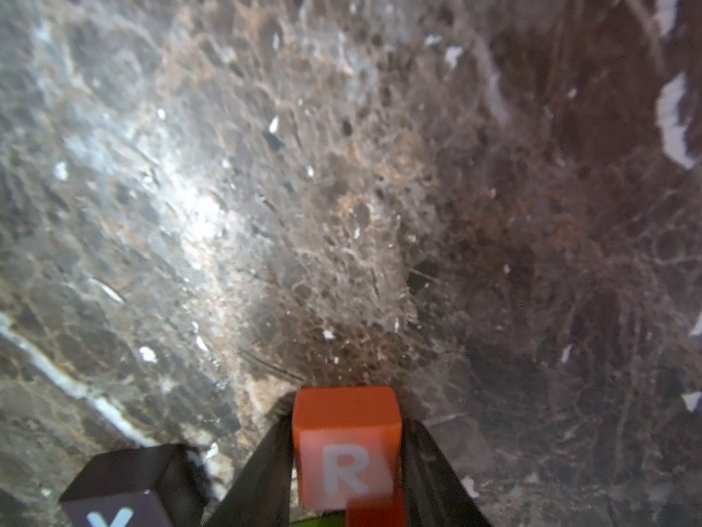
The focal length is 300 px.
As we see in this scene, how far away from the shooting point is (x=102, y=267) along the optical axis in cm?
7.5

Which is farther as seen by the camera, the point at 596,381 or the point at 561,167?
the point at 596,381

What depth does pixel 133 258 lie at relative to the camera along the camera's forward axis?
0.074 metres

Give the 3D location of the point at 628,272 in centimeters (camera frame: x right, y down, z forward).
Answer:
(7.7, 0.2, 8.4)

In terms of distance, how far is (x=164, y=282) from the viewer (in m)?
0.077

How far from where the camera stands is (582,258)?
0.269 feet

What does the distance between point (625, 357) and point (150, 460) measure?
0.150 m

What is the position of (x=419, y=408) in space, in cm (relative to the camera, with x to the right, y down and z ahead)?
(2.2, 4.3, 9.4)

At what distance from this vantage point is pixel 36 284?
0.245ft

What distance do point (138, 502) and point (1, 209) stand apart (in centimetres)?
8.0

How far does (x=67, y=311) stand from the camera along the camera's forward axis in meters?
0.077

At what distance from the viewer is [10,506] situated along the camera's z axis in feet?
0.320

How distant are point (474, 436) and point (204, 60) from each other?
12.4 centimetres

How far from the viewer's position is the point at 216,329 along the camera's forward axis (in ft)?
0.268

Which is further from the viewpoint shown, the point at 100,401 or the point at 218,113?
the point at 100,401

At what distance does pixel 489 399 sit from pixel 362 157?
80 millimetres
